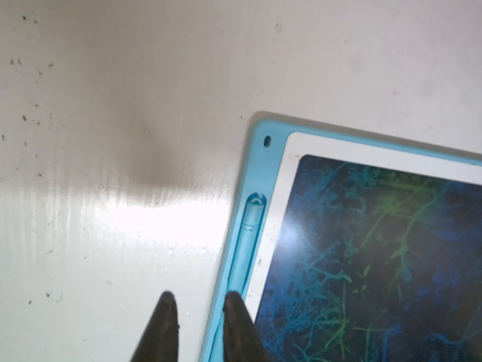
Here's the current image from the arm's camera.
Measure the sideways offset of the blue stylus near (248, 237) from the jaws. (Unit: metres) 0.023 metres right.
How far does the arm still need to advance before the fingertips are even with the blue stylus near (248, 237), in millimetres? Approximately 42 millimetres.
